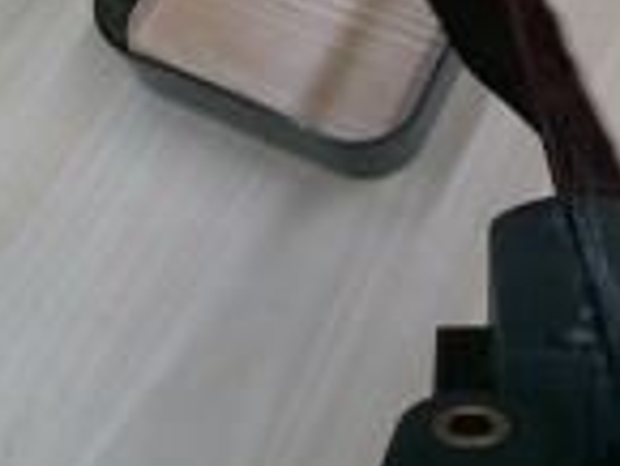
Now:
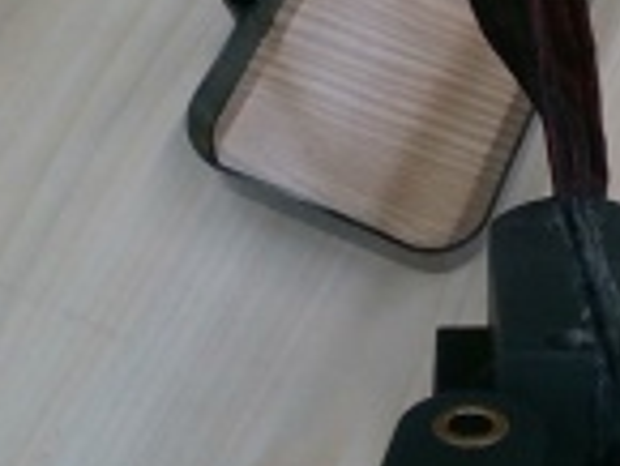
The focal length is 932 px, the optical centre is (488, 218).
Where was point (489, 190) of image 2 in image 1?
[420, 87]
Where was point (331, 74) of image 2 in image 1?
out of view
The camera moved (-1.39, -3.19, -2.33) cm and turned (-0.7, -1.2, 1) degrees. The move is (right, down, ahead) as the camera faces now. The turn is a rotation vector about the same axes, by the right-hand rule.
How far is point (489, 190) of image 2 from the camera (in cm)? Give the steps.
Match in image 1: (420, 87)
Lens distortion: small
Without the rotation = (420, 87) rotated by (0.7, 1.2, -1) degrees = (437, 77)
Disparity in y = 77 - 190 = -113 px
Pixels from centre = 77 - 218 = -141 px
Depth = (focal length · move down - pixels from centre · move ahead) / disparity = (932 · (-3.19) - (-141) · (-2.33)) / (-113) = (-2973.08 - 328.53) / (-113) = -3301.61 / (-113) = 29.2 cm
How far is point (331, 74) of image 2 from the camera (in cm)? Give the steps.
Match in image 1: out of view, so can't triangulate
Depth ≈ 30.9 cm
